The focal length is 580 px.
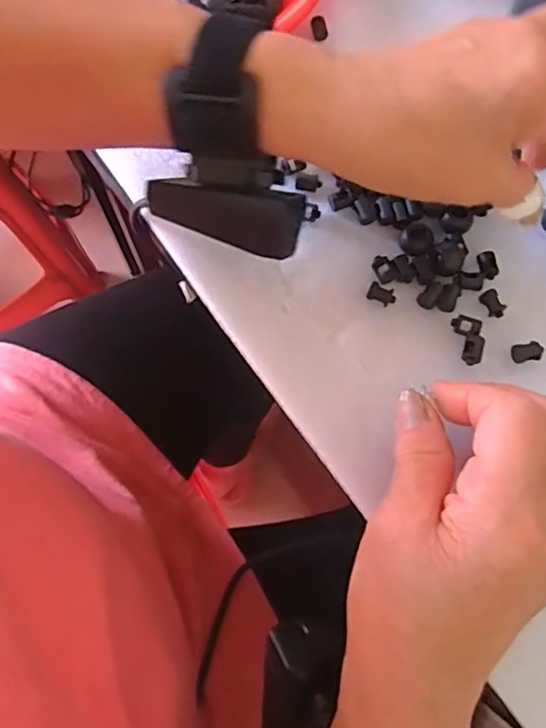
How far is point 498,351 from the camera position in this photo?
0.288 metres

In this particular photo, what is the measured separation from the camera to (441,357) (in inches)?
11.24

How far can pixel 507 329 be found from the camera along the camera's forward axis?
11.47 inches

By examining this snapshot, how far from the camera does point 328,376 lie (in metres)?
0.289

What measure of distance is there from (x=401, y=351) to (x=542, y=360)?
71 mm

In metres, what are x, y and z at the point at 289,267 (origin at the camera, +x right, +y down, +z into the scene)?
(0.009, -0.052, 0.306)

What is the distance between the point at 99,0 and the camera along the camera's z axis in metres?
0.210

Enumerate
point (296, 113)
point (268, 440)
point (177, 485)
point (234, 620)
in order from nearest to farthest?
point (296, 113), point (234, 620), point (177, 485), point (268, 440)

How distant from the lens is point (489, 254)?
0.299 meters

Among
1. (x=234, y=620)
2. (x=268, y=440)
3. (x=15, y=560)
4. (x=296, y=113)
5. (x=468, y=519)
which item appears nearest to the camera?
(x=468, y=519)

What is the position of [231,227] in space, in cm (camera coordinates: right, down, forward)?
(-1.8, -6.4, 26.9)

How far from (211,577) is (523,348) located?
0.894ft

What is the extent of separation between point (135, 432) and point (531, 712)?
32.0 cm

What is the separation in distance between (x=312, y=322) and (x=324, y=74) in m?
0.122

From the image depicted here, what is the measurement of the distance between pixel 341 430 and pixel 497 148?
140 mm

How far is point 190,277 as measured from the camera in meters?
0.307

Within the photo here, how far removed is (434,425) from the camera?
0.791 feet

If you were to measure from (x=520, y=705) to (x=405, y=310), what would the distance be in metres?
0.177

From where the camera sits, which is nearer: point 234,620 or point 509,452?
point 509,452

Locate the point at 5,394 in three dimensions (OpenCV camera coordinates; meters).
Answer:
(-0.193, 0.020, 0.437)

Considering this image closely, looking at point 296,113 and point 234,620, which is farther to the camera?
point 234,620

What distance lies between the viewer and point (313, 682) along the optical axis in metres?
0.265

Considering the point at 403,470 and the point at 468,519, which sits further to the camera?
the point at 403,470
